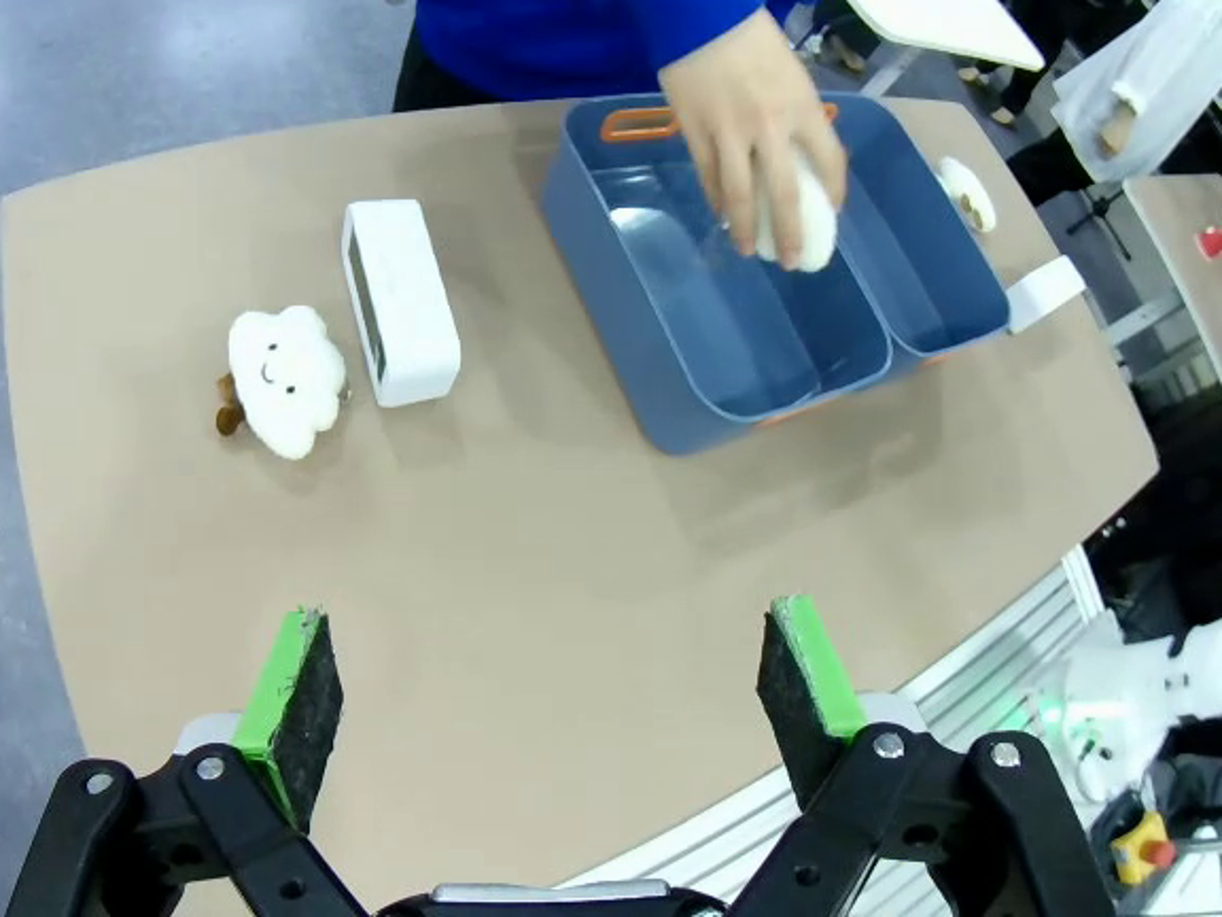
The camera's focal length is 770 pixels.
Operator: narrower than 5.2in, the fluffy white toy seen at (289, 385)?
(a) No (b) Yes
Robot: (b) Yes
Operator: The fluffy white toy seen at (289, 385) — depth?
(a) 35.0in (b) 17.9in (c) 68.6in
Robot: (b) 17.9in
